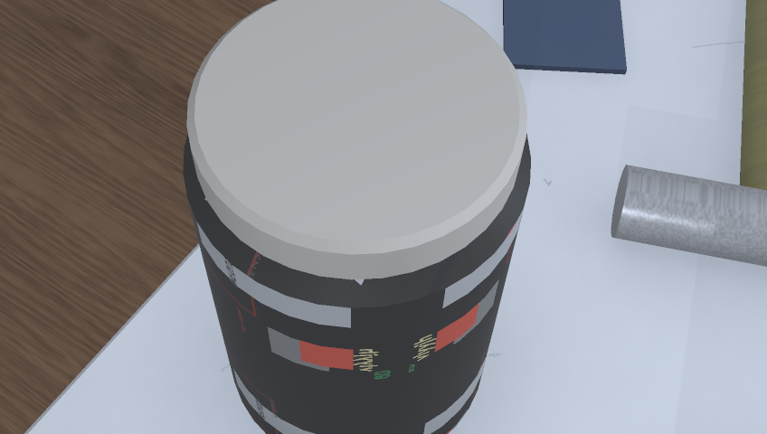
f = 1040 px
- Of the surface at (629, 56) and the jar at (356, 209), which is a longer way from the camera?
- The surface at (629, 56).
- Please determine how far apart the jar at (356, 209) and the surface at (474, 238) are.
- 2.9 cm.
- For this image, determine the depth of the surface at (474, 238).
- 23.3 cm.
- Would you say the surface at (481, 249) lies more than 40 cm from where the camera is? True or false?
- False.
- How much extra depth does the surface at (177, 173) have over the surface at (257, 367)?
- 96.3 cm.
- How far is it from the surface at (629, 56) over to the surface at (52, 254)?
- 90.2 cm.
